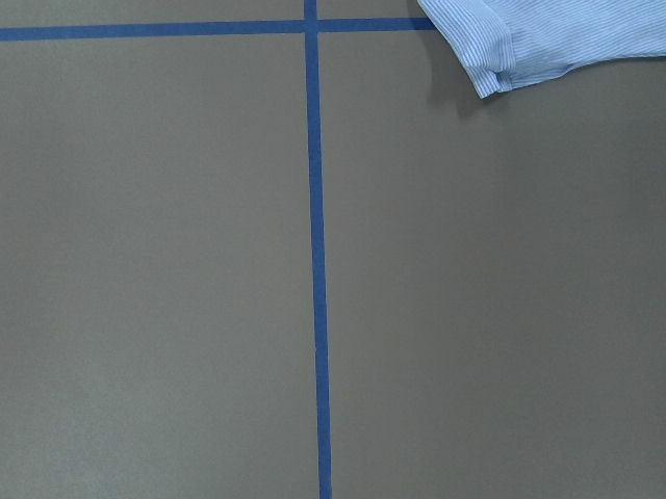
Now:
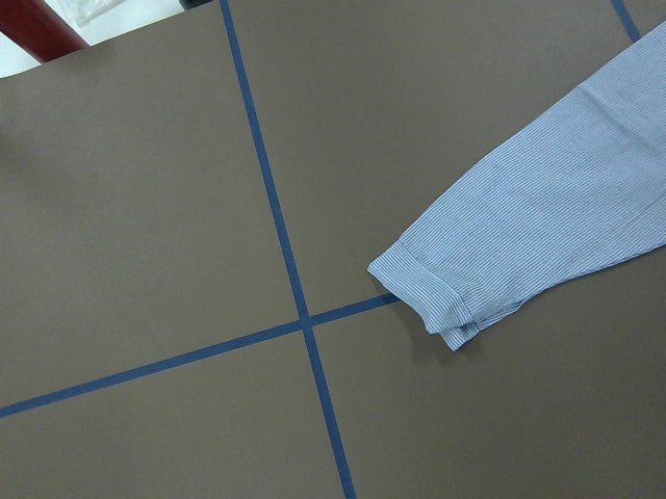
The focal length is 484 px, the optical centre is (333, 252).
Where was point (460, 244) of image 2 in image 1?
out of view
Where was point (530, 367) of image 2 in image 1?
[553, 142]
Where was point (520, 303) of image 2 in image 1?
[568, 68]
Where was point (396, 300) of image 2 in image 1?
[430, 29]
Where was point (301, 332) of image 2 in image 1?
[302, 35]
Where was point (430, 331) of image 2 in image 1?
[464, 63]
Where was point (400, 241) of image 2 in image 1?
out of view
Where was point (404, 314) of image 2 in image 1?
[433, 47]
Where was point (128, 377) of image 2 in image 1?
[68, 36]
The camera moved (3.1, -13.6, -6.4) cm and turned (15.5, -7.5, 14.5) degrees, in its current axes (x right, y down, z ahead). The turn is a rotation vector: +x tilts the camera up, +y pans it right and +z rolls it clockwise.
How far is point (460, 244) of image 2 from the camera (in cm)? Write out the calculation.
Match in image 1: out of view, so can't triangulate
Depth by eye ~ 46.5 cm
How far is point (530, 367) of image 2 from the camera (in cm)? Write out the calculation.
Match in image 1: (553, 142)
Lens distortion: small
Corrected for the turn = (553, 142) rotated by (-15.5, 7.5, -14.5) degrees = (603, 210)
Parallax in y = 210 - 367 = -157 px
Pixels from centre = 210 - 252 = -42 px
Depth = (focal length * move down - pixels from centre * move ahead) / parallax = (484 * (-13.6) - (-42) * (-6.4)) / (-157) = (-6582.4 - 268.8) / (-157) = -6851.2 / (-157) = 43.6 cm
